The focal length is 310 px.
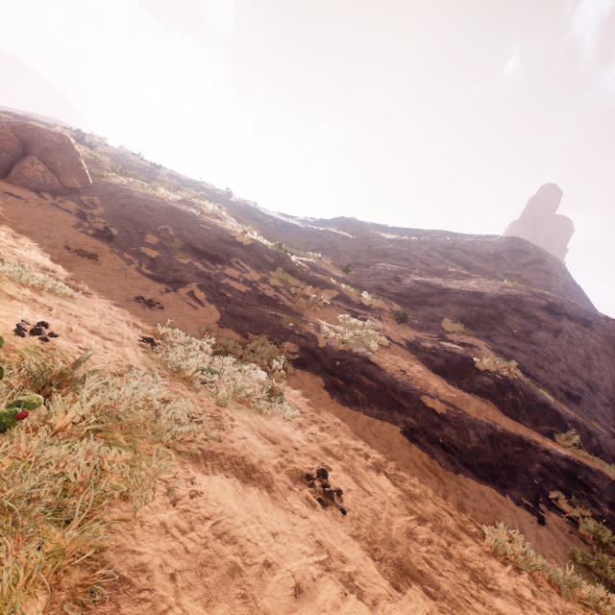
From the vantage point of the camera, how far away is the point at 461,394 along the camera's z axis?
845 cm

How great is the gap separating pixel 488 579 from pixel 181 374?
445cm

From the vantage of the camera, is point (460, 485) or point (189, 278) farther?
point (189, 278)

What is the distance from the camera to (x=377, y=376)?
24.4 ft

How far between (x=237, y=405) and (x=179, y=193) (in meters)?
18.2

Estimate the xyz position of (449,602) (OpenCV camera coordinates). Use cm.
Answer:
(125, 260, 272)

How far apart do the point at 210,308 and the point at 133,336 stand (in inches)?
135

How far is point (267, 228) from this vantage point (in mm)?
24344

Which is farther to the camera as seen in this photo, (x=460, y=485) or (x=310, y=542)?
(x=460, y=485)

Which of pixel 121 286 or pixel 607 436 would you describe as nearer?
pixel 121 286

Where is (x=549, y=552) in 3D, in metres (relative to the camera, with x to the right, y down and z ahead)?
(3.73, 3.78, 4.75)

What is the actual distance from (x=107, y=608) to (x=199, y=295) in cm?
787

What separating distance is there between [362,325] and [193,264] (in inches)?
238

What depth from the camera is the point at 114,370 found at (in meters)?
3.31

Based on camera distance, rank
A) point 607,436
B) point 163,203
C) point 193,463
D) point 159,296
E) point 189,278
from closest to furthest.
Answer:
point 193,463
point 159,296
point 189,278
point 607,436
point 163,203

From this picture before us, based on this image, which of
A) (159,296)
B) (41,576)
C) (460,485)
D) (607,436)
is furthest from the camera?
(607,436)

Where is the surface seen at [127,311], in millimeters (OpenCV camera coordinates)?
(-3555, 85, 6066)

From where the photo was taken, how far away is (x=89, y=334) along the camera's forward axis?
4.28m

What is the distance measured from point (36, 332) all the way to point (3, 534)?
2.83 meters

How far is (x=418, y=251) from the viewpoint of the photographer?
89.5 feet

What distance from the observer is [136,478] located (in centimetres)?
225

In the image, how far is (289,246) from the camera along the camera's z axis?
22734mm

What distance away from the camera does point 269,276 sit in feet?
38.5
